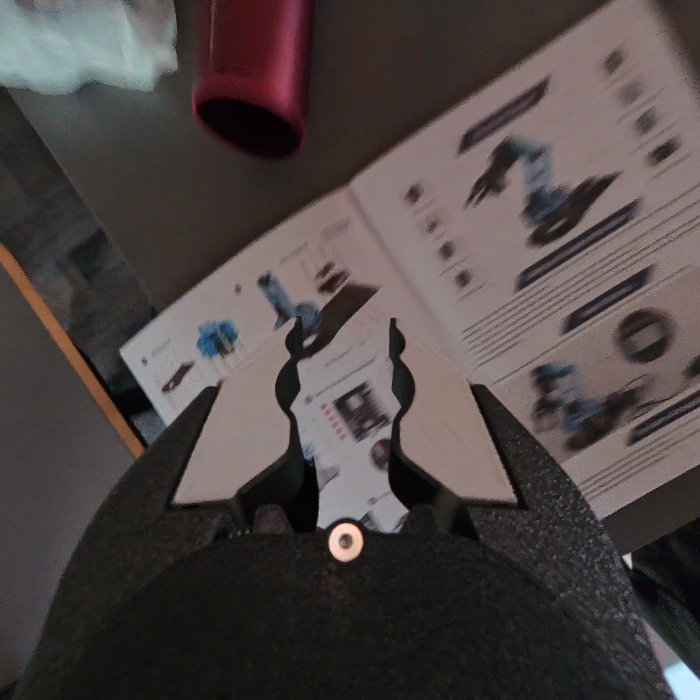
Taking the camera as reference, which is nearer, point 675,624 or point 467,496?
point 467,496

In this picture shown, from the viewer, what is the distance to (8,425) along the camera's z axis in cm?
57.8

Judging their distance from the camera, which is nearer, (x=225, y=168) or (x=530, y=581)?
(x=530, y=581)

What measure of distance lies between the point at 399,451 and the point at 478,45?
9.98 inches

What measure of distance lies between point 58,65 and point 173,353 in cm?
17.5

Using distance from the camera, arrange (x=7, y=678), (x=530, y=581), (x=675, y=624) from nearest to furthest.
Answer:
(x=530, y=581)
(x=675, y=624)
(x=7, y=678)

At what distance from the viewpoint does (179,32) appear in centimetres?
19.5

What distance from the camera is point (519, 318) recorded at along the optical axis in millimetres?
198

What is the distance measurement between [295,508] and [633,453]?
237mm

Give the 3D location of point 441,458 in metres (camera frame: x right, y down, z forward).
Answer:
(0.022, 0.026, 0.070)

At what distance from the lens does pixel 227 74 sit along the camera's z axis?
141 millimetres

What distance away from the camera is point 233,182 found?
20.2 centimetres

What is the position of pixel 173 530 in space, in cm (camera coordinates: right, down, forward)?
(-3.4, 3.4, 5.7)

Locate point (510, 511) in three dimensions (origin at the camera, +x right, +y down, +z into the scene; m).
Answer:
(0.033, 0.033, 0.060)

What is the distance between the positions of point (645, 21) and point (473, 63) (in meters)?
0.104

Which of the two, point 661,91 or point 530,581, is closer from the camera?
point 530,581

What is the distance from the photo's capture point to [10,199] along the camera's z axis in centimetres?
126.9

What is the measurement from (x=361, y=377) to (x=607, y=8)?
0.894 ft

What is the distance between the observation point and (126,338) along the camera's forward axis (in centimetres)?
129.8

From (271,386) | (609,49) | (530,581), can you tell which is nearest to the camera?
(530,581)

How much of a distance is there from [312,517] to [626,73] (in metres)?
0.354

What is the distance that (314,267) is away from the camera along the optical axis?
19.9cm

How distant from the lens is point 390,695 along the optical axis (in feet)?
0.121
